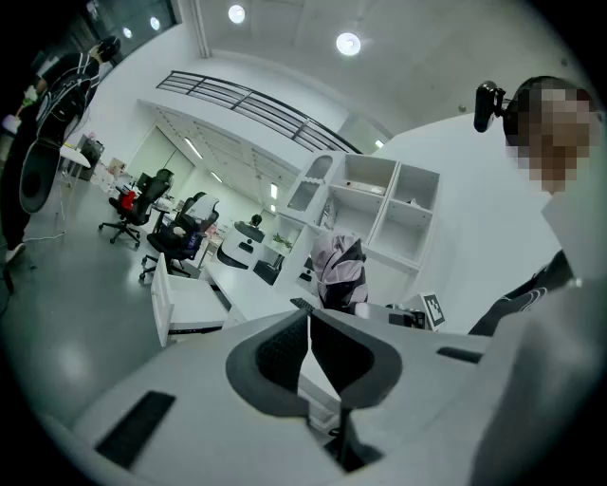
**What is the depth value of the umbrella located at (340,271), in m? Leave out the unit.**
0.20

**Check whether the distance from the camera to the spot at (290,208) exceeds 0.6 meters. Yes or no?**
Yes.

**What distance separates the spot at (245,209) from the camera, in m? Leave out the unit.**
5.61

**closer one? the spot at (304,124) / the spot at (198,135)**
spot at (304,124)

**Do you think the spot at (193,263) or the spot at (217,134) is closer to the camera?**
spot at (193,263)

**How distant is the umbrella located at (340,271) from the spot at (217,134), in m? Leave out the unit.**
4.21

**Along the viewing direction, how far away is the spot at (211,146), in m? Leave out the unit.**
3.42

